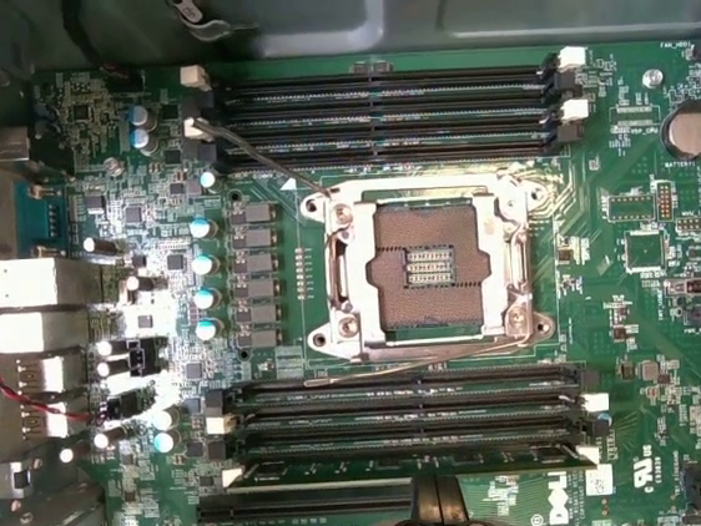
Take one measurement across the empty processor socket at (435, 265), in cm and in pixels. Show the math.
Physical span ≈ 8.3 cm
Edges: (326, 271), (527, 261)
Span in the image = √((527 - 326)² + (271 - 261)²) = 201 px
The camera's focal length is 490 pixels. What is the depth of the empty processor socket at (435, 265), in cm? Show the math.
Distance from the camera = focal length × physical span / span in the image = 490 × 8.3 / 201 = 20.2 cm
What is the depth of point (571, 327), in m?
0.208
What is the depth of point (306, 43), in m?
0.202
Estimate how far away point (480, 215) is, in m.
0.203
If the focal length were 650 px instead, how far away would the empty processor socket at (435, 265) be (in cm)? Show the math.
Distance from the camera = focal length × physical span / span in the image = 650 × 8.3 / 201 = 26.8 cm
